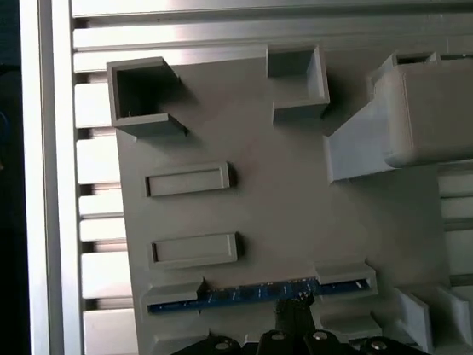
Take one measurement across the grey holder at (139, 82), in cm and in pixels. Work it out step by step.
Real span ≈ 4.7 cm
Edges: (142, 59), (150, 136)
Span in pixels = √((150 - 142)² + (136 - 59)²) = 77 px
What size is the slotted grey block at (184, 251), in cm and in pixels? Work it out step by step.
Real span ≈ 5.6 cm
Edges: (149, 256), (236, 246)
Span in pixels = √((236 - 149)² + (256 - 246)²) = 88 px
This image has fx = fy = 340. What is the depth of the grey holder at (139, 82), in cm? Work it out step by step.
Distance from the camera = focal length × real span / span in pixels = 340 × 4.7 / 77 = 20.8 cm
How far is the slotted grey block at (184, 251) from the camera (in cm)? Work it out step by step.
Distance from the camera = focal length × real span / span in pixels = 340 × 5.6 / 88 = 21.6 cm
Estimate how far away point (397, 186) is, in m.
0.233
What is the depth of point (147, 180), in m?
0.219
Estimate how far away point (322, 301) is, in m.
0.229
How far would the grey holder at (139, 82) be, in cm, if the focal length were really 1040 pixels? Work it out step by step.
Distance from the camera = focal length × real span / span in pixels = 1040 × 4.7 / 77 = 63.5 cm
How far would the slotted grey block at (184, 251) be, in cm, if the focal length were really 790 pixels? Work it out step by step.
Distance from the camera = focal length × real span / span in pixels = 790 × 5.6 / 88 = 50.3 cm
